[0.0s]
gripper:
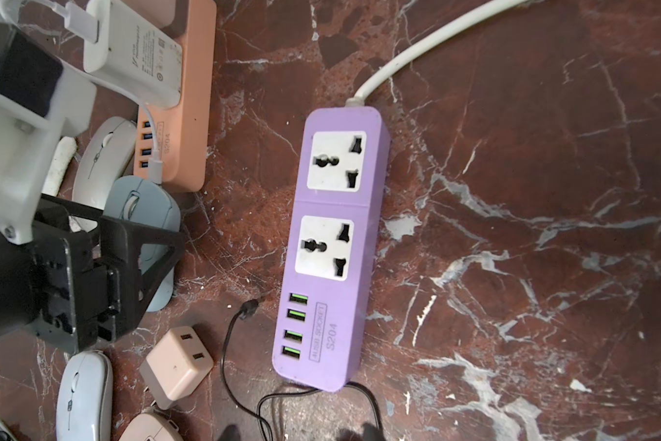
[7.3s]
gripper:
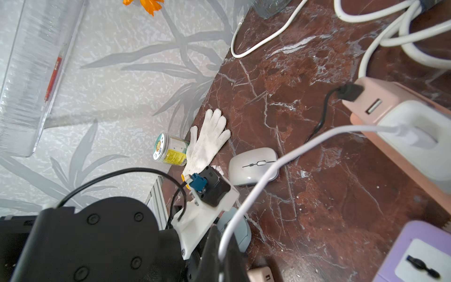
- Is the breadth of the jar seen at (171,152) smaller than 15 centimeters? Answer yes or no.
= yes
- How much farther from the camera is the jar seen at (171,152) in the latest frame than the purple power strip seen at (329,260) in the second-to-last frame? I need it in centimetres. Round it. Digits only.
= 25
